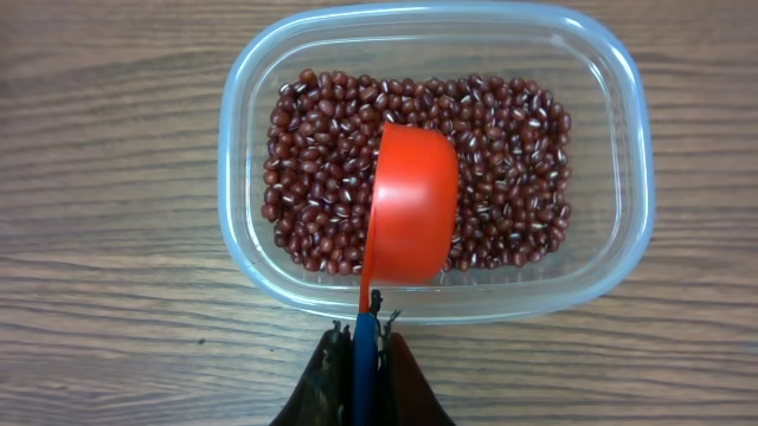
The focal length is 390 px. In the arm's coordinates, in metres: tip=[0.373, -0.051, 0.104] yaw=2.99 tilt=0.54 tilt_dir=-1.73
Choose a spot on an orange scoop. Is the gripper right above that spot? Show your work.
Orange scoop: pixel (411, 224)
Going straight down, the gripper lands at: (376, 298)
Error right in the image ≈ 0.011 m
Error up in the image ≈ 0.033 m
Image right, in the arm's axes = (cos(yaw), sin(yaw)) = (cos(2.99), sin(2.99)) = (-0.989, 0.151)
Image up, in the arm's axes = (-sin(yaw), cos(yaw)) = (-0.151, -0.989)
Move = error right × image right + error up × image up = 0.011 × (-0.989, 0.151) + 0.033 × (-0.151, -0.989) = (-0.016, -0.031) m
Target = tip + move = (0.373, -0.051) + (-0.016, -0.031) = (0.357, -0.082) m
Distance to move = √((-0.016)² + (-0.031)²) = 0.035 m
Lined up (within 0.02 m)? 0.035 ≥ 0.02, so no
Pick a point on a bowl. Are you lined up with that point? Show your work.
Bowl: pixel (361, 42)
Going straight down, the gripper lands at: (376, 298)
Error right in the image ≈ -0.007 m
Error up in the image ≈ 0.111 m
Image right, in the arm's axes = (cos(yaw), sin(yaw)) = (cos(2.99), sin(2.99)) = (-0.989, 0.151)
Image up, in the arm's axes = (-sin(yaw), cos(yaw)) = (-0.151, -0.989)
Move = error right × image right + error up × image up = -0.007 × (-0.989, 0.151) + 0.111 × (-0.151, -0.989) = (-0.010, -0.111) m
Target = tip + move = (0.373, -0.051) + (-0.010, -0.111) = (0.363, -0.162) m
Distance to move = √((-0.010)² + (-0.111)²) = 0.111 m
Lined up (within 0.02 m)? 0.111 ≥ 0.02, so no
